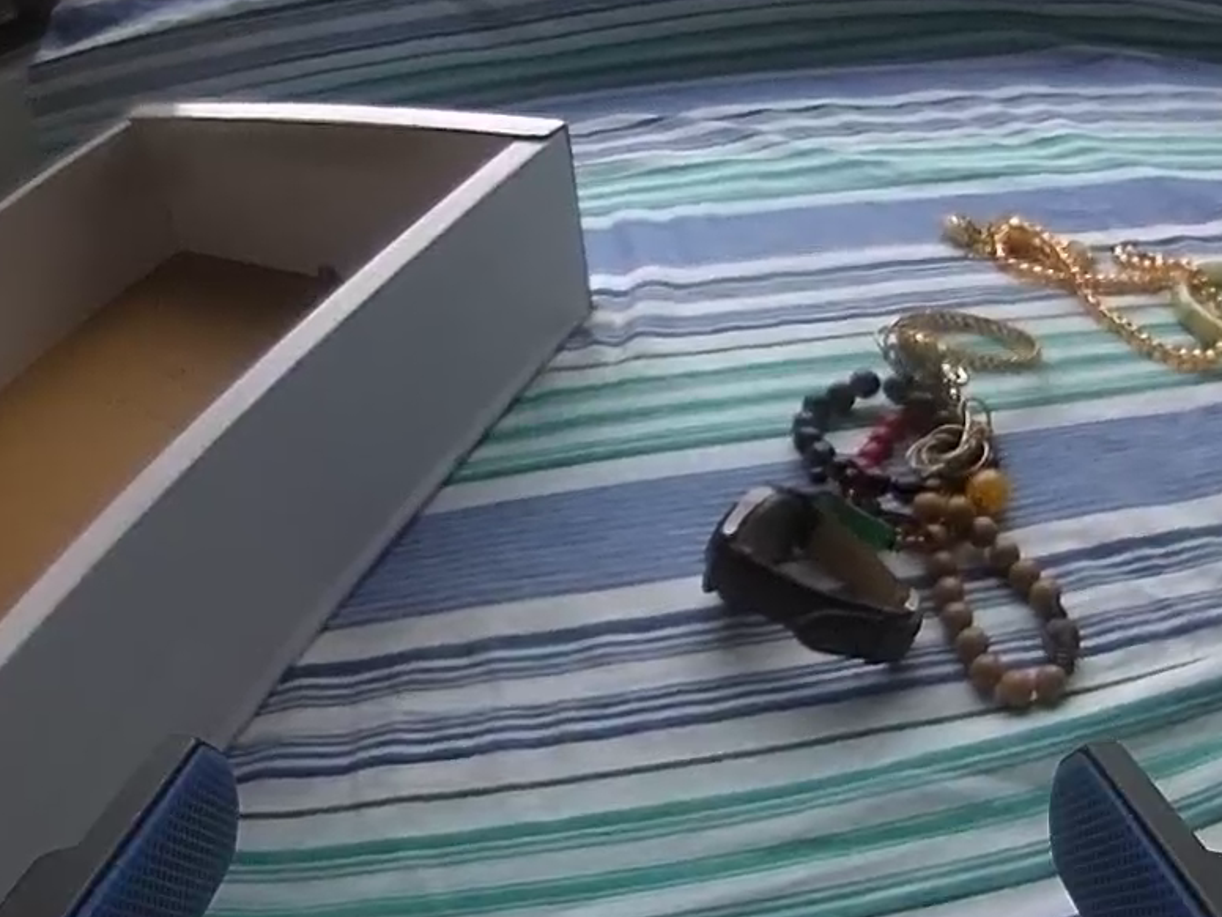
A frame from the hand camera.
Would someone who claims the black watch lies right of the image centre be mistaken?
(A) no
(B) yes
(A) no
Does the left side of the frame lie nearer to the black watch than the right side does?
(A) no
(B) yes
(A) no
